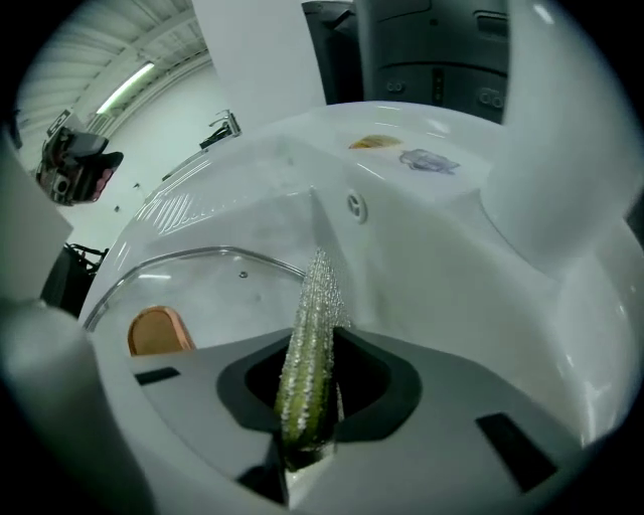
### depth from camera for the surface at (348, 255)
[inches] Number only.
6.6

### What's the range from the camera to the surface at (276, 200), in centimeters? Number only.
19.7

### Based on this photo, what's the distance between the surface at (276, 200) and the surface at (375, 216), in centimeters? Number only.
14.8

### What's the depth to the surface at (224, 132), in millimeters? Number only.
1028

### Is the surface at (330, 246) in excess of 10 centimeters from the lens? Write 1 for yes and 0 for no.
1

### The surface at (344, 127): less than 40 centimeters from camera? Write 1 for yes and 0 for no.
1

